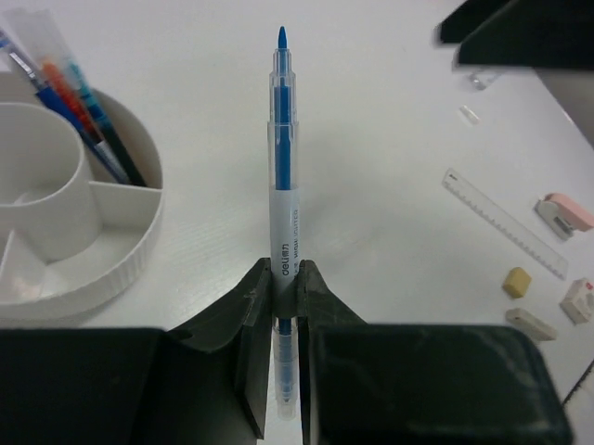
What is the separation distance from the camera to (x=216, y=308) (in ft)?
0.306

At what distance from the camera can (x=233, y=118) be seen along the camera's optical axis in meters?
0.382

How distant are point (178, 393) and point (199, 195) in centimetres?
30.3

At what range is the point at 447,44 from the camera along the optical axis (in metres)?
0.249

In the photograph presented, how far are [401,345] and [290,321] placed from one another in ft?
0.343

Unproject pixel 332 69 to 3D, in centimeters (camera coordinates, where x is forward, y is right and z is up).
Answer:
(46.4, 4.3, 20.3)

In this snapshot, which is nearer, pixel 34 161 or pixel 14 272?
pixel 14 272

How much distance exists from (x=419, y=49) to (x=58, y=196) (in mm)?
538

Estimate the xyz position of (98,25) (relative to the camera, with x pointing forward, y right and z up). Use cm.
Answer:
(36.7, -20.5, 20.7)

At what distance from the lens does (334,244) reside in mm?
368

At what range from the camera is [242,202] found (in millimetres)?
349

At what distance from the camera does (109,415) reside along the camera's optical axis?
0.103 feet

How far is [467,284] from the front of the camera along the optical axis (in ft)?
1.343

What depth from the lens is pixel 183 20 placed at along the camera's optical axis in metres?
0.408

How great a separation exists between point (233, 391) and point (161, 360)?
29mm

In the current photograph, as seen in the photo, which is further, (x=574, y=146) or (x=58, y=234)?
(x=574, y=146)

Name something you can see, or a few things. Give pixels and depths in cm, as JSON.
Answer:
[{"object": "blue pen", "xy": [281, 139], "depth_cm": 11.9}, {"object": "white tub", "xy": [139, 247], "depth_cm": 21.4}]

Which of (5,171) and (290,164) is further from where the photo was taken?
(5,171)
